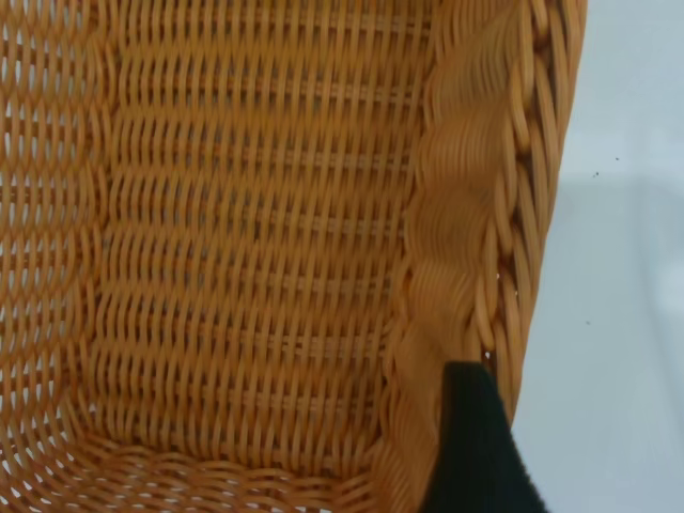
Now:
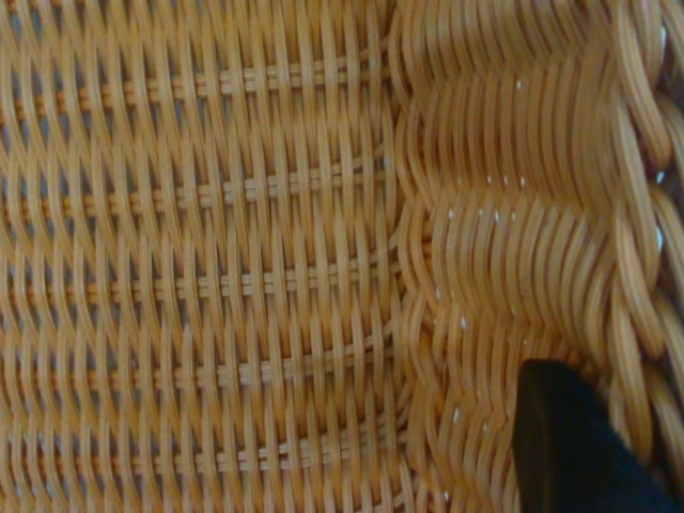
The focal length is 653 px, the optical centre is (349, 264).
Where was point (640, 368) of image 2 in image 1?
moved
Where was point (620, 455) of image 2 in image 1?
on the gripper
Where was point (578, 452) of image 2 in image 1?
on the gripper
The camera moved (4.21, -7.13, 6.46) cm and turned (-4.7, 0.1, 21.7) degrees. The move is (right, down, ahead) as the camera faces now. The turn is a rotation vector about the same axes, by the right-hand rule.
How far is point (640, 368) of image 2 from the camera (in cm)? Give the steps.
Same point in image 1: it moved, so can't triangulate
Estimated depth ≈ 9.0 cm
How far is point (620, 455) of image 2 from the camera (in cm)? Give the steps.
Same point in image 1: it moves with the camera, so can't triangulate
Estimated depth ≈ 8.5 cm
